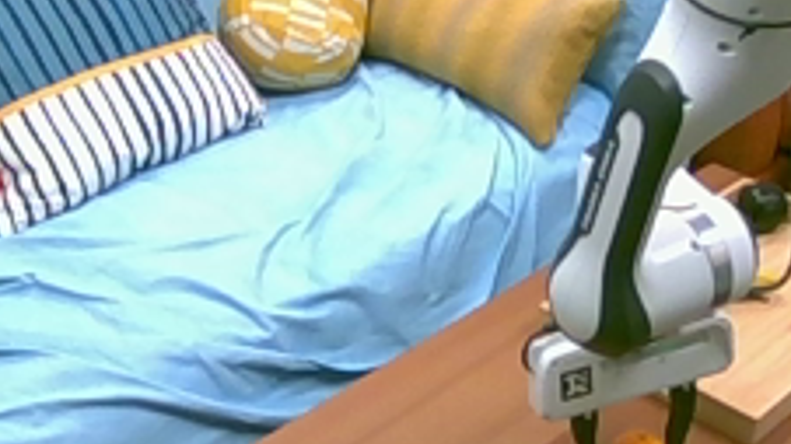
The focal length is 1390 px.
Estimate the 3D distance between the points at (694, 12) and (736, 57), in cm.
4.4
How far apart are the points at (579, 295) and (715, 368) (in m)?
0.268
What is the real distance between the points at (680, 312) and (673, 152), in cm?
15.5
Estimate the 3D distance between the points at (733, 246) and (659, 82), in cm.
19.0
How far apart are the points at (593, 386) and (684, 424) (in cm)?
12.2
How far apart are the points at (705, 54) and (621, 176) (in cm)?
11.2
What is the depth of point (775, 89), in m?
0.992
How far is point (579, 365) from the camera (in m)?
1.252
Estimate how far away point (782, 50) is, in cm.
96.5
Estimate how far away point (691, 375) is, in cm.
130.1
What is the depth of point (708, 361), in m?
1.301
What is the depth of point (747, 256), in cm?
112.7
